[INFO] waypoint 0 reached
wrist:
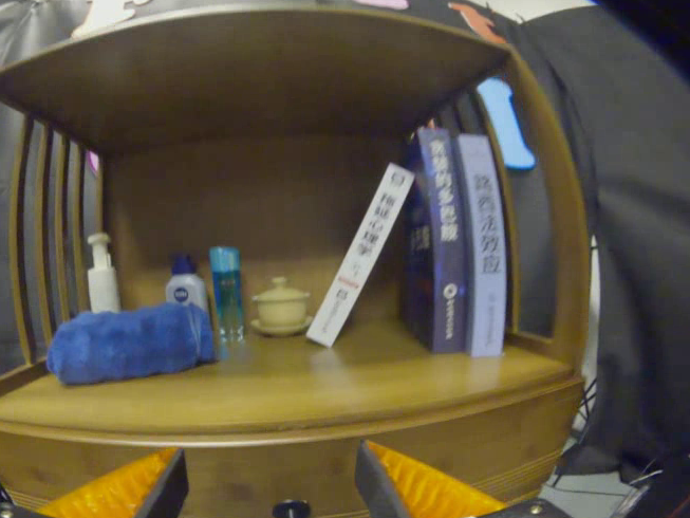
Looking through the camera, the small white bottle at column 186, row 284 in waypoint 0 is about 46.3 cm away.
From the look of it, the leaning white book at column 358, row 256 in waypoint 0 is 40.3 cm from the camera.
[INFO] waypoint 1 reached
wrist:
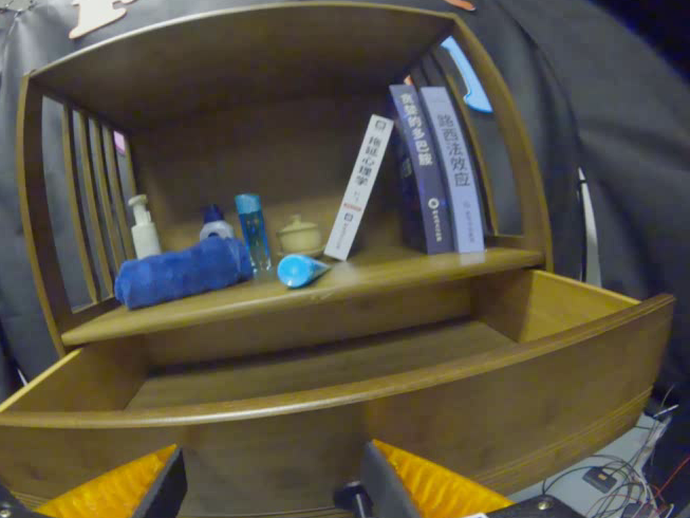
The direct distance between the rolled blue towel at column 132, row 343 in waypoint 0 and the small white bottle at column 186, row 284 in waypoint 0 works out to 20.6 cm.
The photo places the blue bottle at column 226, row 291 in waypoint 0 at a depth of 45.2 cm.
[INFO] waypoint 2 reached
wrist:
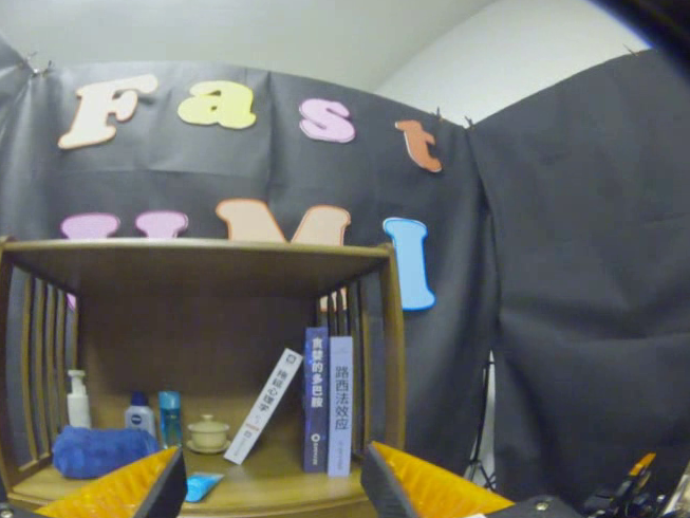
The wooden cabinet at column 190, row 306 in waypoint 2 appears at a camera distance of 68.3 cm.
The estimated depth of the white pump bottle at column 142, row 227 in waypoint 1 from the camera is 50.6 cm.
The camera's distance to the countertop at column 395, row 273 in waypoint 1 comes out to 34.0 cm.
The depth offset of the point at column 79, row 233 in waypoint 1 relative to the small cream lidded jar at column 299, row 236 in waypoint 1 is -20.5 cm.
